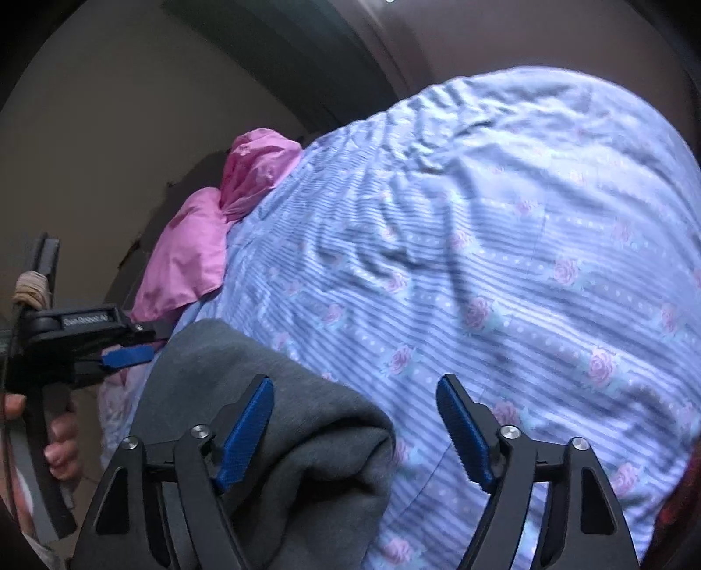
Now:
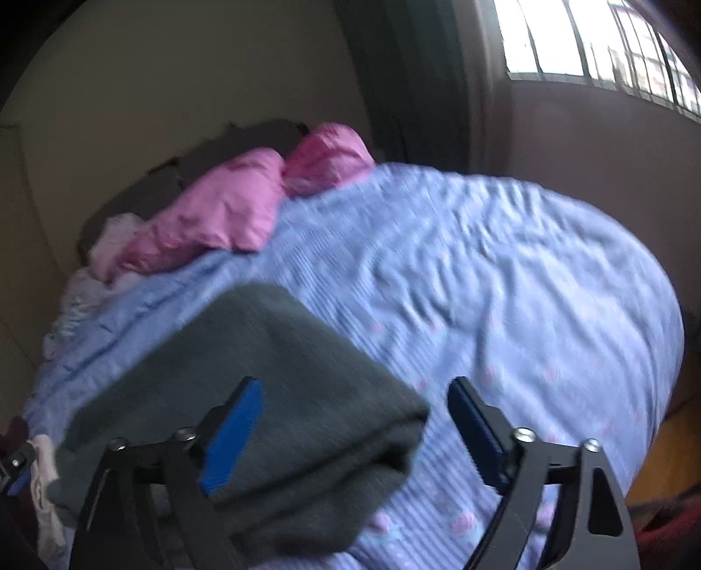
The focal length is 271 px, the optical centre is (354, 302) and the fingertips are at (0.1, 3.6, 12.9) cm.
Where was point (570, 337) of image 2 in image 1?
[570, 212]
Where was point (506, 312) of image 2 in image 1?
[474, 222]
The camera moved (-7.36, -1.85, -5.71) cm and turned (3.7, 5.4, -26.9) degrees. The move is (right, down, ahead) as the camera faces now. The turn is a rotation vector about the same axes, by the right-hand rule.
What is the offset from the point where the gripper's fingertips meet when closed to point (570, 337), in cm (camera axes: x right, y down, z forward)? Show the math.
In image 1: (570, 212)
Lens distortion: too large to triangulate
Depth ≈ 22.1 cm
Right of the camera ≈ 23.2 cm
Down from the camera ≈ 3.8 cm
Offset = (right, down, depth) - fingertips = (23.2, 3.8, 22.1) - (0.1, 3.6, 12.9) = (23.1, 0.2, 9.2) cm
Between the fingers? no
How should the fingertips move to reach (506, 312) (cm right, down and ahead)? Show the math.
In image 1: (474, 222)
Lens distortion: too large to triangulate
Depth ≈ 26.9 cm
Right of the camera ≈ 17.0 cm
Down from the camera ≈ 1.2 cm
Offset = (right, down, depth) - fingertips = (17.0, 1.2, 26.9) - (0.1, 3.6, 12.9) = (16.9, -2.4, 14.0) cm
Between the fingers? no
